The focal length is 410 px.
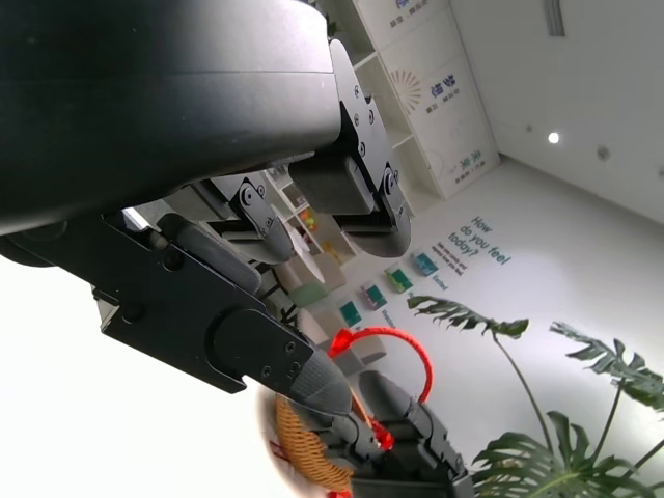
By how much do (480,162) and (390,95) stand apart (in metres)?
1.191

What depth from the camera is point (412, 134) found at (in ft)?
12.686

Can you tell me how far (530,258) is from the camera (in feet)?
10.573

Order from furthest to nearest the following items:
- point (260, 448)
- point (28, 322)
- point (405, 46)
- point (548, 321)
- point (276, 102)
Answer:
point (405, 46) → point (548, 321) → point (260, 448) → point (28, 322) → point (276, 102)

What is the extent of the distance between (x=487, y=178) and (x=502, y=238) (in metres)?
0.859

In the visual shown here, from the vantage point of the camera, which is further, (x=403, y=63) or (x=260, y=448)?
(x=403, y=63)

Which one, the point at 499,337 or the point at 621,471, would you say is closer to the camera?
the point at 621,471

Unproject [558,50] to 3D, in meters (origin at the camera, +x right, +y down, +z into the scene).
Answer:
(1.485, -1.337, 2.734)

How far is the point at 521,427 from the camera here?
2465mm

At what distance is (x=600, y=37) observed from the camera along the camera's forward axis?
241.7 centimetres

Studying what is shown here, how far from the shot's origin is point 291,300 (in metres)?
3.546

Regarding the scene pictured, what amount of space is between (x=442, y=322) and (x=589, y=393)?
3.611ft

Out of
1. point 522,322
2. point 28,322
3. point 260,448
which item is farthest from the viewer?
point 522,322

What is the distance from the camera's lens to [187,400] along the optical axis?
406 millimetres

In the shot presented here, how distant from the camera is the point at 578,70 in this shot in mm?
2700

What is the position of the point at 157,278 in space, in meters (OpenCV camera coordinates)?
(-0.038, 0.006, 0.087)

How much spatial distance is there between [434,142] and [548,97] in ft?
3.608

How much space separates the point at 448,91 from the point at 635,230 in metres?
1.916

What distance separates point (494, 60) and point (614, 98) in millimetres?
1085

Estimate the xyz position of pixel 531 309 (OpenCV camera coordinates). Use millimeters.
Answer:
(1391, 435, 2934)

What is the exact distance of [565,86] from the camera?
2.876 meters

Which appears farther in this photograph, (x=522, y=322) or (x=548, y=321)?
(x=548, y=321)

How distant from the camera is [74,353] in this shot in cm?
31.6
